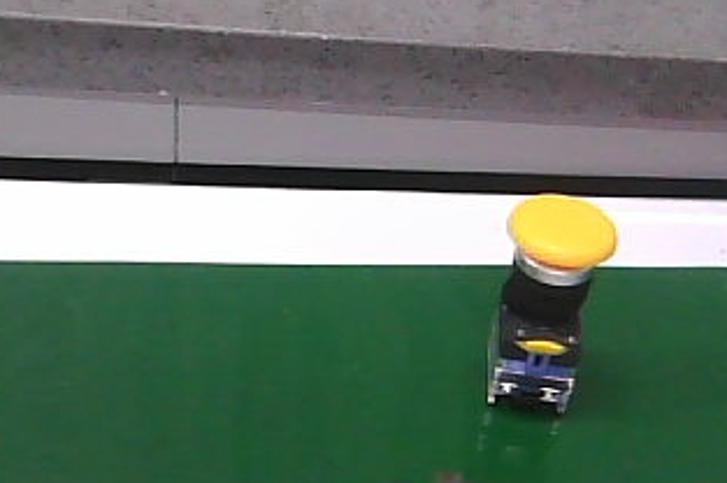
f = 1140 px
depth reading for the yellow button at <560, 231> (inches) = 14.9
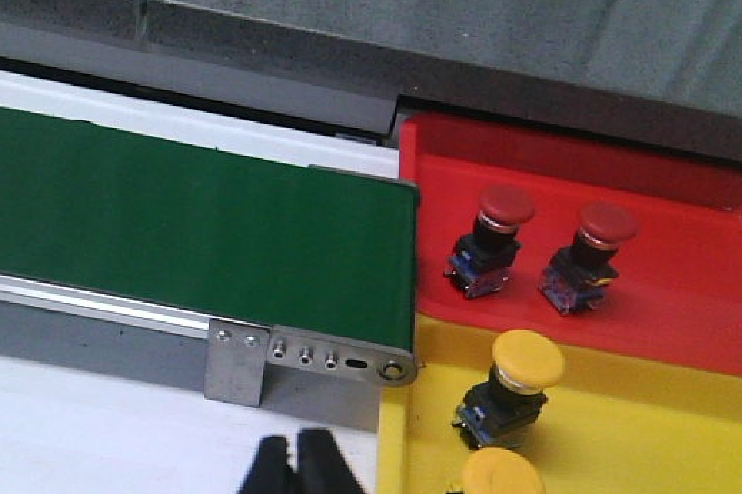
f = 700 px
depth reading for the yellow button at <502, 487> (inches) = 12.3
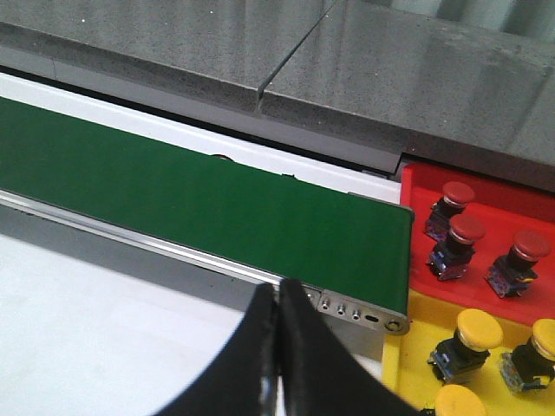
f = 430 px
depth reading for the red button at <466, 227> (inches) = 18.3
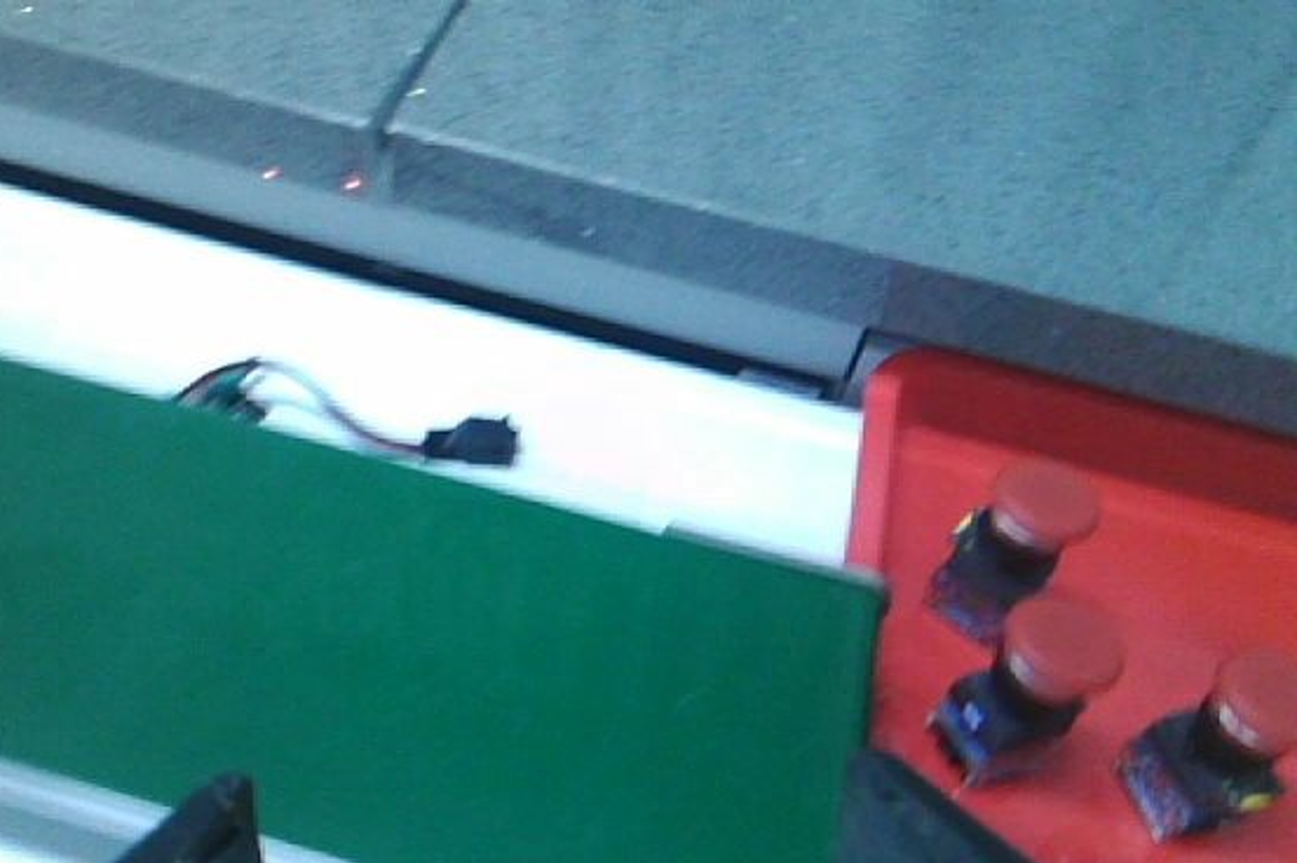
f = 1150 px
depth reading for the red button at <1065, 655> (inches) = 14.6
